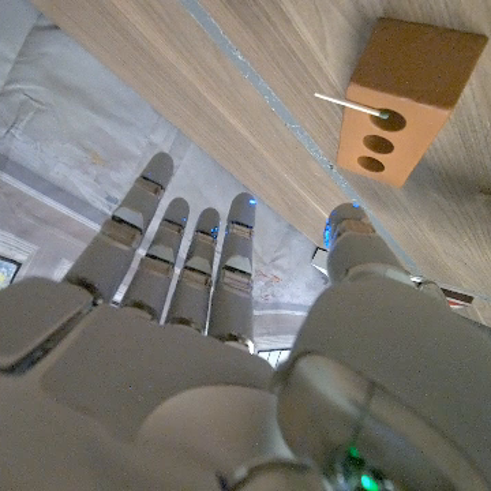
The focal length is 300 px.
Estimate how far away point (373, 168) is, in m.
0.245
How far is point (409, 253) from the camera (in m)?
0.504
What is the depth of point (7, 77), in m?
0.396
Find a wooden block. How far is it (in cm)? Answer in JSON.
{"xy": [420, 56], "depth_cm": 16.1}
